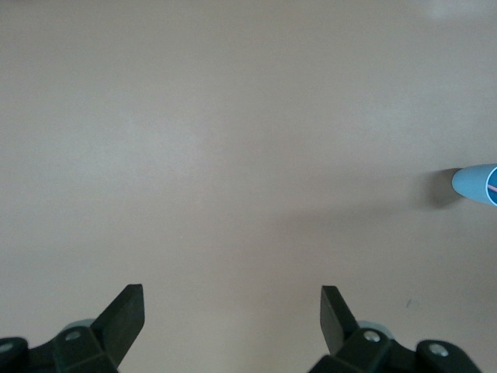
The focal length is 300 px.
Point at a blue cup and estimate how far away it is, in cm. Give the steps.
Pixel: (475, 182)
Endpoints: (474, 166), (474, 200)
Apparent size = 200 − 166 = 34 px
Real size ≈ 6.3 cm
Depth = focal length × real size ÷ apparent size = 300 × 6.3 ÷ 34 = 55.6 cm
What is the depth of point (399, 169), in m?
0.605
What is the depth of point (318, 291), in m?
0.623
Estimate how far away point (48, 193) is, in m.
0.595
